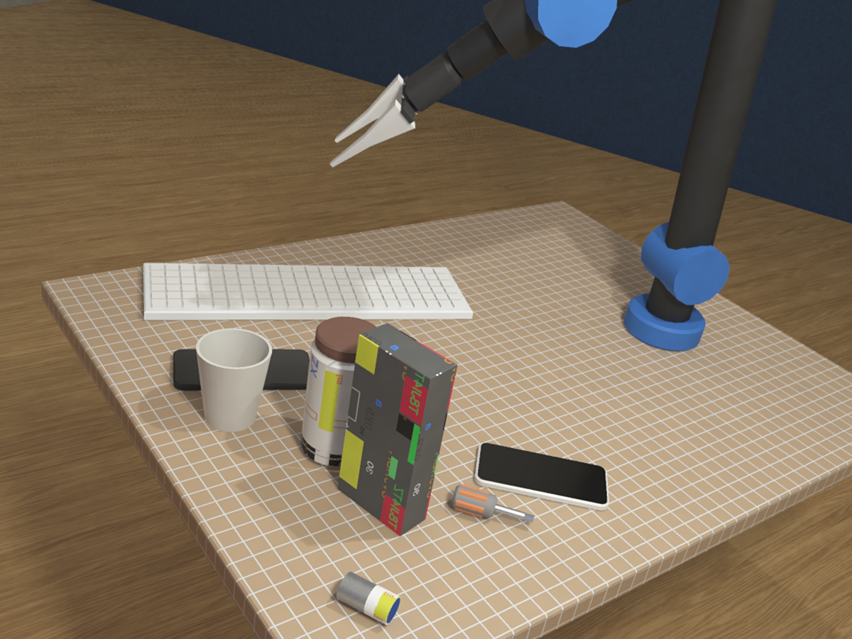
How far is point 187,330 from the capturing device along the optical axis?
1139 mm

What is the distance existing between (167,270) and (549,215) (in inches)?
28.06

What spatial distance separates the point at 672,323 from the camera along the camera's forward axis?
1.281 meters

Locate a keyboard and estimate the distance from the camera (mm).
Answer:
[299, 292], 1229 mm

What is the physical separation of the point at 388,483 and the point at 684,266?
558 mm

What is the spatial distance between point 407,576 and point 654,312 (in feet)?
2.008

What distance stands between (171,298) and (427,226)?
1.631ft

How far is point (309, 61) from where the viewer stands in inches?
174.82

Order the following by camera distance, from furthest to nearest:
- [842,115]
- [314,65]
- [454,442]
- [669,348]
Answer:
[314,65], [842,115], [669,348], [454,442]

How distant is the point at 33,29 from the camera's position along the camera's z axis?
4238 mm

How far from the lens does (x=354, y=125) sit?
3.413ft

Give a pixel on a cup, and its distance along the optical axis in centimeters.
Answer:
(232, 385), 94.2 centimeters

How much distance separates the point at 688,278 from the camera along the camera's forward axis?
122.9cm

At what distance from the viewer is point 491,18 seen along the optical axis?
917 millimetres

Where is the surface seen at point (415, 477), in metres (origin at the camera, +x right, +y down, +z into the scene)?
(-0.010, 0.147, 0.855)

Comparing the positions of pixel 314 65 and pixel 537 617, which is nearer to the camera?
pixel 537 617

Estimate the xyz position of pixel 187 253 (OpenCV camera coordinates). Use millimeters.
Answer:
(-681, -189, 2616)

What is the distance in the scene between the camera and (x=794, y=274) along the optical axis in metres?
3.164

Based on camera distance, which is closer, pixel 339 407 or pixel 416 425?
pixel 416 425
